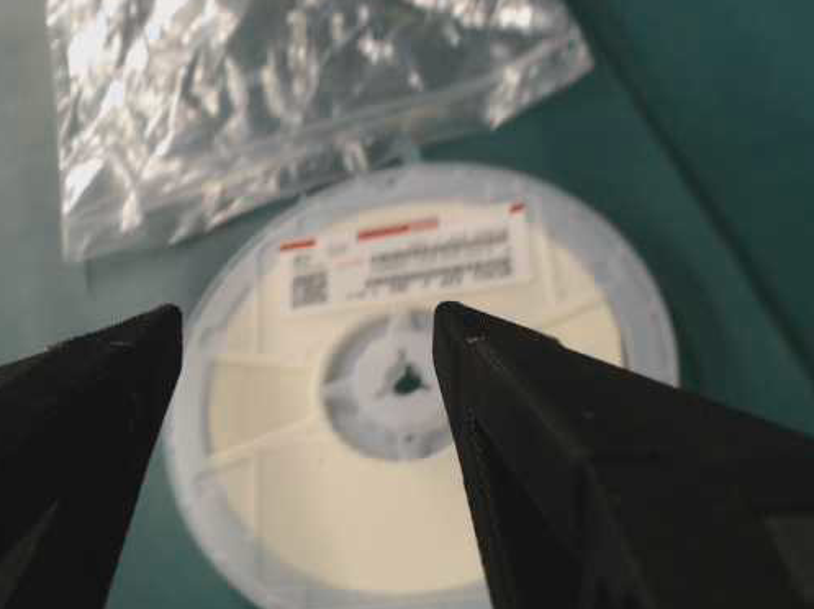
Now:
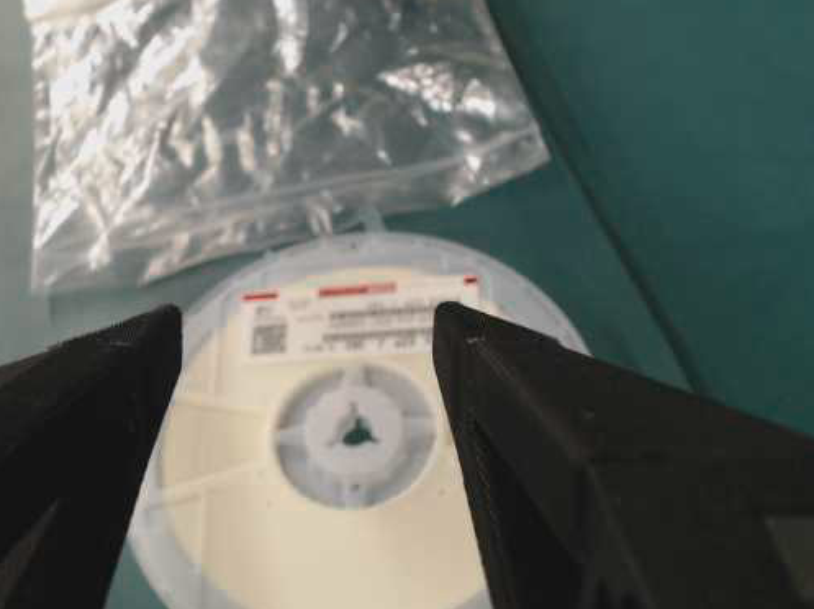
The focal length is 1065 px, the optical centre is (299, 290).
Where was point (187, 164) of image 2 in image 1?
[212, 111]
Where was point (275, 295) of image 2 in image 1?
[313, 242]
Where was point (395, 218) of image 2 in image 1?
[434, 147]
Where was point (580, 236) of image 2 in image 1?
[633, 147]
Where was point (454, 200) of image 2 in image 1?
[494, 122]
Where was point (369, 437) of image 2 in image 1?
[420, 385]
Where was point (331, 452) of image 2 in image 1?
[382, 403]
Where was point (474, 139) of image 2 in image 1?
[511, 53]
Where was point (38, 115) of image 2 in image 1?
[57, 75]
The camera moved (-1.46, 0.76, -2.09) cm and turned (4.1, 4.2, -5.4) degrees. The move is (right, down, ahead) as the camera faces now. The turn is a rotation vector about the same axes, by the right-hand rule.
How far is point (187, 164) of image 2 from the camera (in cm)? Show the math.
In image 1: (212, 111)
Lens distortion: small
Without the rotation = (212, 111) rotated by (-4.1, -4.2, 5.4) degrees = (148, 176)
Shift in x = 148 - 187 = -39 px
Pixels from centre = 148 - 299 = -151 px
Depth = (focal length * move right - pixels from centre * move ahead) / shift = (1065 * (-1.46) - (-151) * (-2.09)) / (-39) = (-1554.9 - 315.59) / (-39) = -1870.49 / (-39) = 48.0 cm
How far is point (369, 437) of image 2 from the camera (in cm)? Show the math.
In image 1: (420, 385)
Lens distortion: small
Without the rotation = (420, 385) rotated by (-4.1, -4.2, 5.4) degrees = (329, 469)
Shift in x = 329 - 369 = -40 px
Pixels from centre = 329 - 299 = 30 px
Depth = (focal length * move right - pixels from centre * move ahead) / shift = (1065 * (-1.46) - 30 * (-2.09)) / (-40) = (-1554.9 - (-62.7)) / (-40) = -1492.2 / (-40) = 37.3 cm
